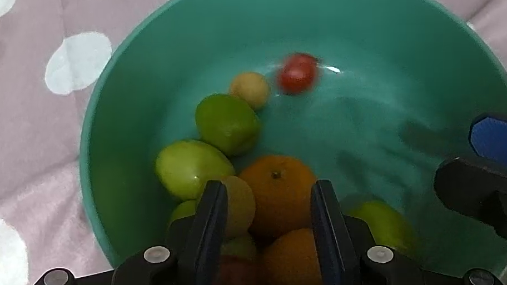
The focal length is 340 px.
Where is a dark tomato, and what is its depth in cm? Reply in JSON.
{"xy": [297, 76], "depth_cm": 22.0}
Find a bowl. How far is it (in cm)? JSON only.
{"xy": [399, 94], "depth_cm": 22.2}
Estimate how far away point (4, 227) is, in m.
0.152
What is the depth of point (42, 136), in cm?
21.6
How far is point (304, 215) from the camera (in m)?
0.153
